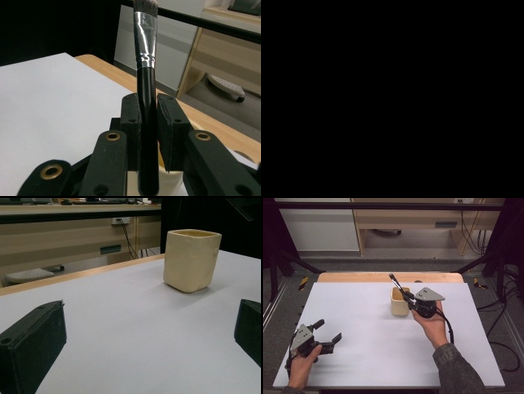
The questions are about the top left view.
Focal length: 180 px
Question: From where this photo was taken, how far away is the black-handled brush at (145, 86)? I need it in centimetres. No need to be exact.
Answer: 9

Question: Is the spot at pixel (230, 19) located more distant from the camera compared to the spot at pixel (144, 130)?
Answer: Yes.

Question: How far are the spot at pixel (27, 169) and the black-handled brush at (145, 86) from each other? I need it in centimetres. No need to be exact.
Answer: 23

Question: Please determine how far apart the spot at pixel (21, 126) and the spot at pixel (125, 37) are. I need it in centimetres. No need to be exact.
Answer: 155

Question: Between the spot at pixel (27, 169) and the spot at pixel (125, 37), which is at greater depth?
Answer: spot at pixel (125, 37)

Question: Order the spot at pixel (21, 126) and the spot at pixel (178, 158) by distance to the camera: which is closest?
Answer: spot at pixel (178, 158)

